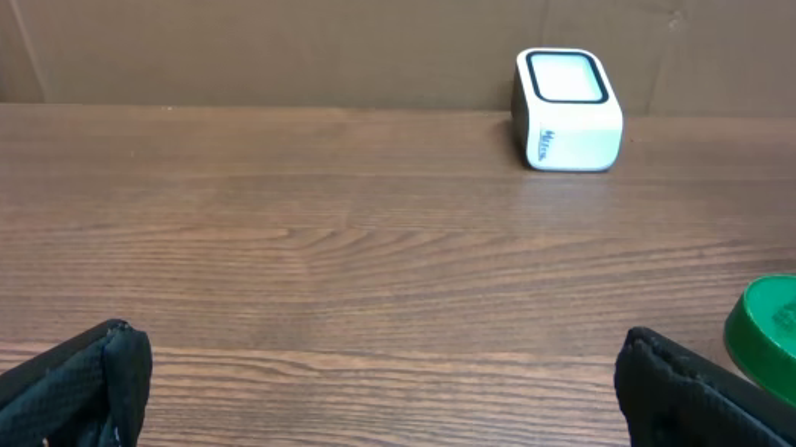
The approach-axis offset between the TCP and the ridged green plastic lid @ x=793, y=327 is 9.2 cm.
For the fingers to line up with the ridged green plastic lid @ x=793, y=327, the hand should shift 18.2 cm right.
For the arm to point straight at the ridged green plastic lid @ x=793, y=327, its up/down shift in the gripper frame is 8.1 cm down.
